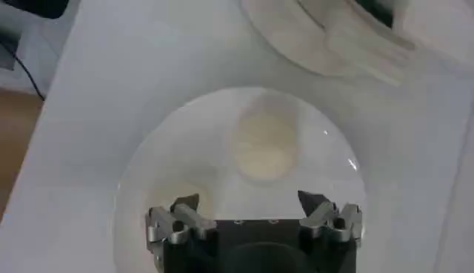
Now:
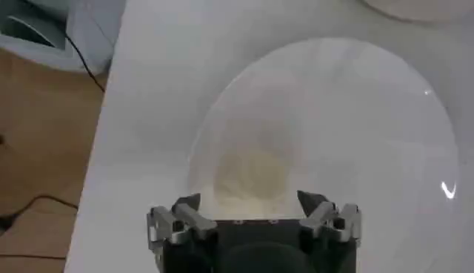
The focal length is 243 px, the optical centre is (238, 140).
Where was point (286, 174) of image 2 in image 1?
[214, 207]
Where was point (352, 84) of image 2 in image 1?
[274, 127]
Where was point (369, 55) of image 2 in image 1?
[286, 103]
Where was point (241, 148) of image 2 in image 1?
[171, 182]
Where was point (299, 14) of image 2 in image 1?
[229, 64]
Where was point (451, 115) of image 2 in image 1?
[361, 154]
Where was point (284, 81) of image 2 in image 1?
[211, 122]
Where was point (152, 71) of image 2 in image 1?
[87, 108]
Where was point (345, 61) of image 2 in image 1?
[266, 107]
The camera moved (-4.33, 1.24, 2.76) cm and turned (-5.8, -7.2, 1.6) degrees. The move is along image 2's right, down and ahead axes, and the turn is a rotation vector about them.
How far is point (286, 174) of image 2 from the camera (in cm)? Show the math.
Match in image 1: (214, 207)
Lens distortion: small
With the camera's turn undone = (214, 207) rotated by (5.8, 7.2, -1.6) degrees = (246, 181)
Parallax in x = 246 − 286 = -40 px
Pixels from centre = 246 − 238 = 8 px
Depth = (focal length × move right − pixels from centre × move ahead) ÷ parallax = (243 × (-4.33) − 8 × 2.76) ÷ (-40) = (-1052.19 − 22.08) ÷ (-40) = -1074.27 ÷ (-40) = 26.9 cm
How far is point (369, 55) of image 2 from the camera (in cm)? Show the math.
Match in image 1: (286, 103)
Lens distortion: small
With the camera's turn undone = (286, 103) rotated by (5.8, 7.2, -1.6) degrees = (319, 74)
Parallax in x = 319 − 369 = -50 px
Pixels from centre = 319 − 238 = 81 px
Depth = (focal length × move right − pixels from centre × move ahead) ÷ parallax = (243 × (-4.33) − 81 × 2.76) ÷ (-50) = (-1052.19 − 223.56) ÷ (-50) = -1275.75 ÷ (-50) = 25.5 cm
